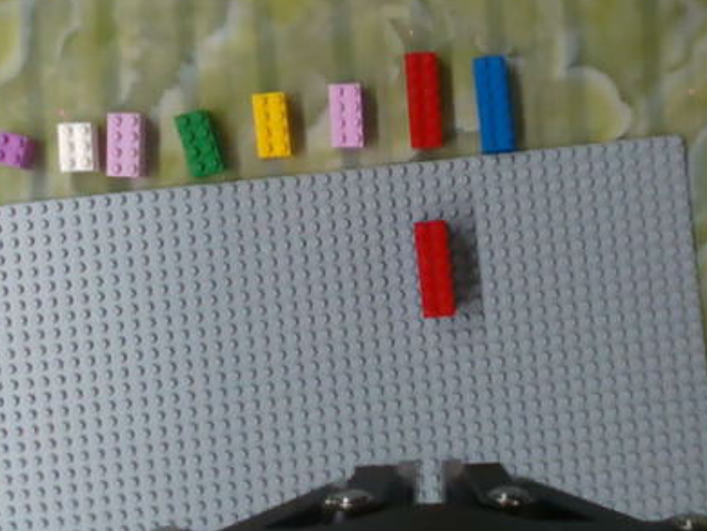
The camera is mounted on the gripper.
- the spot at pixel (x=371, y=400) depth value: 42.4 cm.
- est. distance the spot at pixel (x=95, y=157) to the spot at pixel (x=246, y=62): 9.0 cm.
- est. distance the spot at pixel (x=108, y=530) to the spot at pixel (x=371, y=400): 14.7 cm.
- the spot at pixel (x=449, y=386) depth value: 42.0 cm.
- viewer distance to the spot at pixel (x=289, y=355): 42.8 cm.
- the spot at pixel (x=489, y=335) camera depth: 41.9 cm.
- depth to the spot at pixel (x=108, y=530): 43.5 cm.
